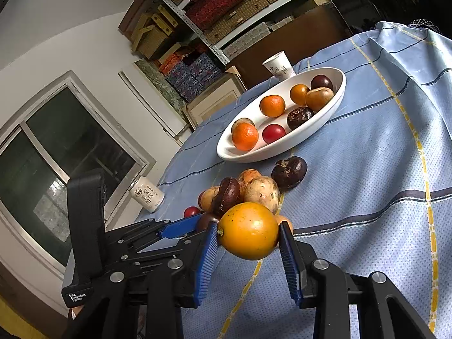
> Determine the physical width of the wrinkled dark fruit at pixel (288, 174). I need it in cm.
3.9 cm.
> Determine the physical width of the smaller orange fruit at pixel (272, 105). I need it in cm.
4.7 cm.
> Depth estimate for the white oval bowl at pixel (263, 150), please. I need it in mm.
240 mm.
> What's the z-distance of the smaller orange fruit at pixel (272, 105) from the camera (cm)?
33.5 cm.
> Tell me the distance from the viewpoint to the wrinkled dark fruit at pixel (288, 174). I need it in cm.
20.6 cm.
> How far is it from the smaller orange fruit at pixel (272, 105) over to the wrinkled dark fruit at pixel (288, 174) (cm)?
17.8 cm.
